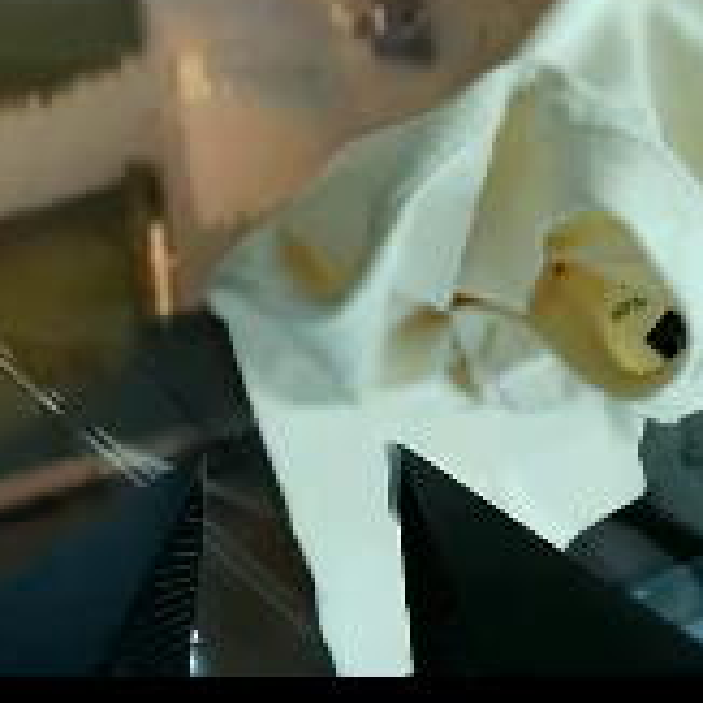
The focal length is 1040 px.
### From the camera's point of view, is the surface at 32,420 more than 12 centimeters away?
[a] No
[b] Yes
b

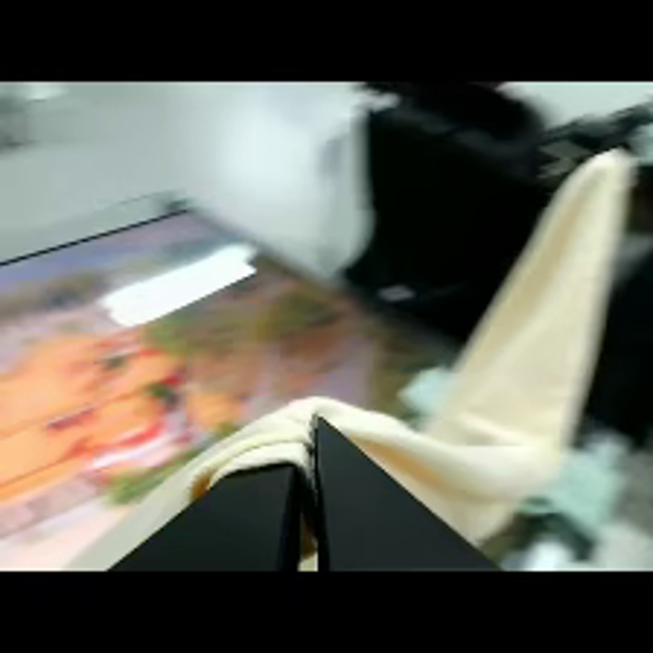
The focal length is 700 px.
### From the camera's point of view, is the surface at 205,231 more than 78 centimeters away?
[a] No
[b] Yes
b

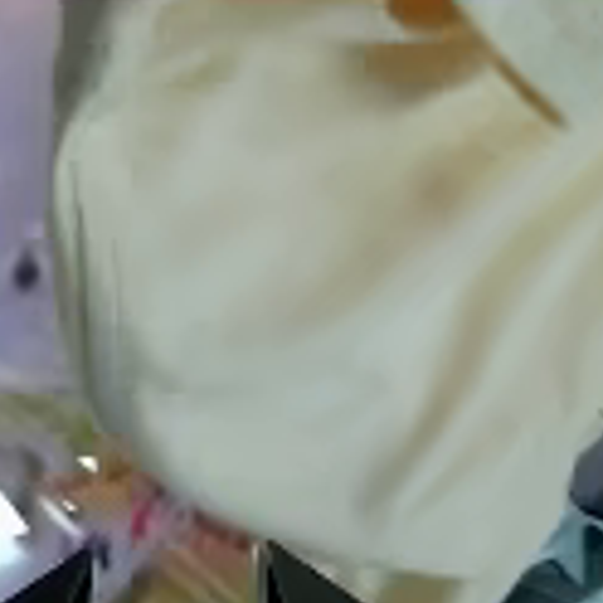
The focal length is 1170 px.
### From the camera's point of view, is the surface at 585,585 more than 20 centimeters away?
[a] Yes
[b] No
a

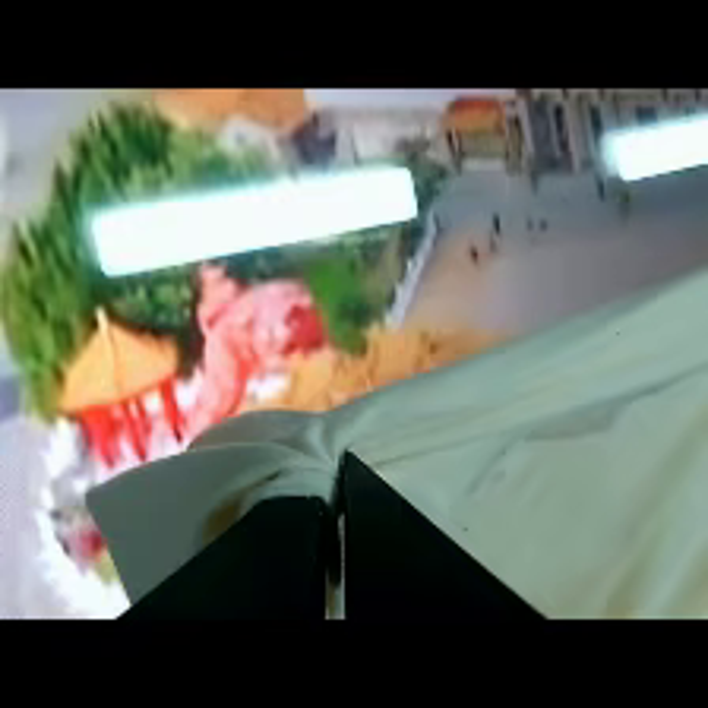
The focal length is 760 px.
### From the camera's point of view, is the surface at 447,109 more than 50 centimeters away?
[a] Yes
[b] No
b

